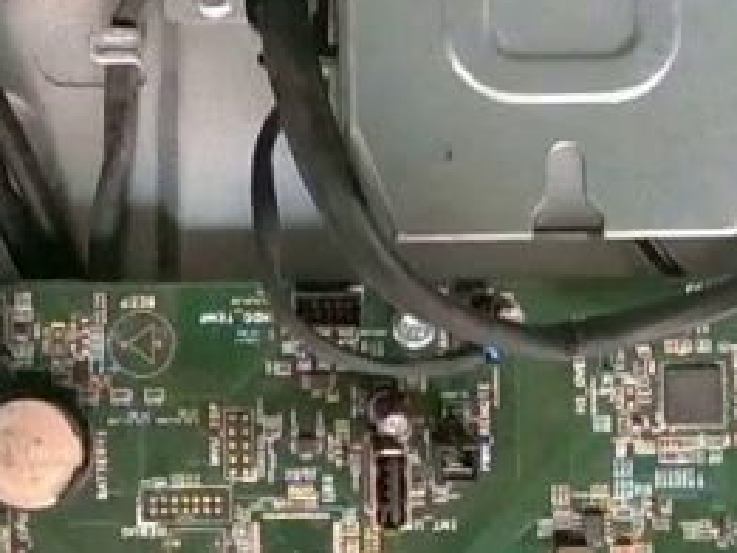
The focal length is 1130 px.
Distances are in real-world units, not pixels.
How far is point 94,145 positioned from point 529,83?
0.119 m

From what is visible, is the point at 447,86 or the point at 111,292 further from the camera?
the point at 111,292

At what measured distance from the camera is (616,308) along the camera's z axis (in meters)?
0.213

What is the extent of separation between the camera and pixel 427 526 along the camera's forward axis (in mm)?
214

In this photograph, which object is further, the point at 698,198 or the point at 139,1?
the point at 139,1

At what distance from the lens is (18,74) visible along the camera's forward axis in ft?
0.722

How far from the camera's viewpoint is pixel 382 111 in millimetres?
127

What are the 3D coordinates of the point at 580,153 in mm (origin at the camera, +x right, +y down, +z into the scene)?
(24, -14, 129)

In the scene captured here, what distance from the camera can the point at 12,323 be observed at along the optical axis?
20.6 centimetres

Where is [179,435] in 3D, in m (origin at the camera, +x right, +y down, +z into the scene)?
(-0.035, 0.029, 0.209)

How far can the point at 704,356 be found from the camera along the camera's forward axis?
217 millimetres

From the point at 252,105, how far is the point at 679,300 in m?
0.088

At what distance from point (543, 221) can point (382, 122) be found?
0.071 feet

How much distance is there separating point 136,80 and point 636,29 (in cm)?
11.9

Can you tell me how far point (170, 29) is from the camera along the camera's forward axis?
0.719 ft

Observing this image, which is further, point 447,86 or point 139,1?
point 139,1

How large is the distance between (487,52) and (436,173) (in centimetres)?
1.5

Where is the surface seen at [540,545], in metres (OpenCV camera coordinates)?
(0.031, 0.049, 0.216)

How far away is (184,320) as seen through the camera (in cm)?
20.8

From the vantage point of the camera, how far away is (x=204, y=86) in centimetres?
22.0

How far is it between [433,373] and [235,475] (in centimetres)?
4.1
